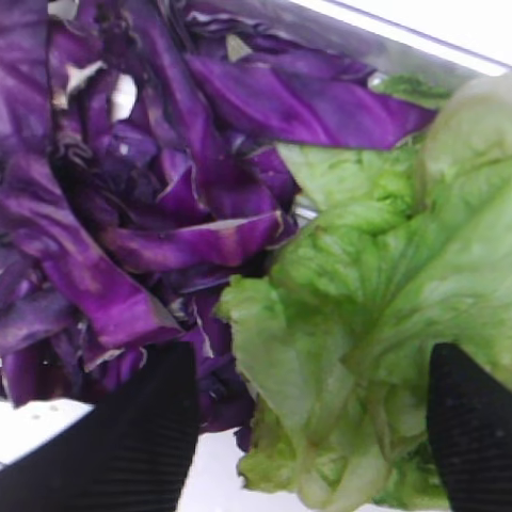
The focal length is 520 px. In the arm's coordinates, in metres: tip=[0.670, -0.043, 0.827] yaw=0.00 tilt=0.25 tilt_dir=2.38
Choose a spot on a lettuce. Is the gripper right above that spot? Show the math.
Lettuce: at (440, 289)
Where the gripper would land: (323, 358)
Gap right in the picture: about 0.027 m
Gap up in the picture: about 0.024 m
Picture right, in the arm's axes = (cos(yaw), sin(yaw)) = (cos(0.00), sin(0.00)) = (1.000, 0.000)
Picture up, in the arm's axes = (-sin(yaw), cos(yaw)) = (0.000, 1.000)
Move = gap right * picture right + gap up * picture up = 0.027 * (1.000, 0.000) + 0.024 * (0.000, 1.000) = (0.027, 0.024) m
Target = tip + move = (0.670, -0.043) + (0.027, 0.024) = (0.697, -0.019) m
Distance to move = sqrt(0.027^2 + 0.024^2) = 0.036 m
Lined up (within 0.02 m)? 0.036 >= 0.02, so no
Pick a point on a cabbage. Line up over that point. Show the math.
Cabbage: at (110, 204)
Where the gripper would land: (323, 358)
Gap right in the picture: about -0.061 m
Gap up in the picture: about 0.036 m
Picture right, in the arm's axes = (cos(yaw), sin(yaw)) = (cos(0.00), sin(0.00)) = (1.000, 0.000)
Picture up, in the arm's axes = (-sin(yaw), cos(yaw)) = (0.000, 1.000)
Move = gap right * picture right + gap up * picture up = -0.061 * (1.000, 0.000) + 0.036 * (0.000, 1.000) = (-0.061, 0.036) m
Target = tip + move = (0.670, -0.043) + (-0.061, 0.036) = (0.609, -0.007) m
Distance to move = sqrt((-0.061)^2 + 0.036^2) = 0.071 m
Lined up to begin with (within 0.02 m)? 0.071 >= 0.02, so no
